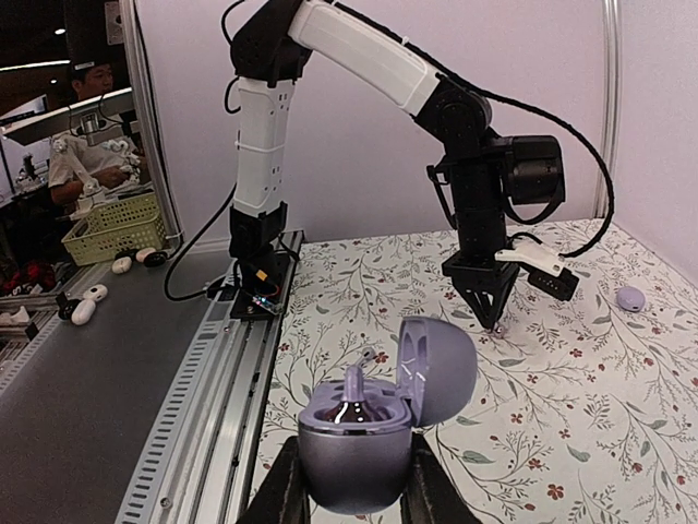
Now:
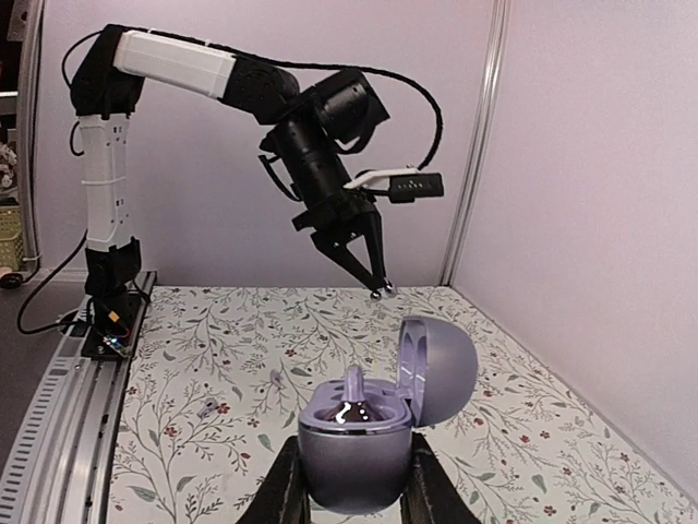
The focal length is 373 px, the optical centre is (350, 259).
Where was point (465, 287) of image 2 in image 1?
[621, 219]
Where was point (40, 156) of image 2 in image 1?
[167, 138]
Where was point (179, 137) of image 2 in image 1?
[305, 93]
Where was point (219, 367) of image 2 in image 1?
[376, 316]
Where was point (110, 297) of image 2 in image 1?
[257, 257]
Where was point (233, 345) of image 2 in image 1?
[389, 292]
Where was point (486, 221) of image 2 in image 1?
[636, 142]
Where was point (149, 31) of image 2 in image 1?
moved
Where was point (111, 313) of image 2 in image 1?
[259, 272]
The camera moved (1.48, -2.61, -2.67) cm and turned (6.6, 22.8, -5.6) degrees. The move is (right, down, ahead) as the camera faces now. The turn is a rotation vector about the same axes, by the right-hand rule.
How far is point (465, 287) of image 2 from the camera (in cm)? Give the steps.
Same point in image 1: (621, 219)
Lens distortion: too large to triangulate
Estimated depth ≈ 91.9 cm
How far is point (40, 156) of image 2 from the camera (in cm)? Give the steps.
Same point in image 1: (167, 138)
Lens distortion: too large to triangulate
Estimated depth ≈ 55.4 cm
